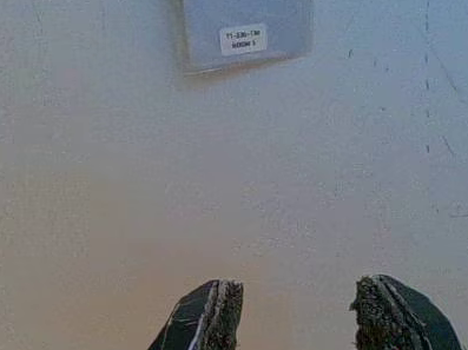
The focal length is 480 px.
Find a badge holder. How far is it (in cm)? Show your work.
Location: (243, 8)
Edges: (173, 17), (312, 17)
Size in the image = 312 − 173 = 139 px
Actual size ≈ 5.6 cm
Depth = focal length × actual size / size in the image = 480 × 5.6 / 139 = 19.3 cm
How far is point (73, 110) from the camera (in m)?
0.224
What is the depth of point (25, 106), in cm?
22.4
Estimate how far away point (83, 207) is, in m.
0.258
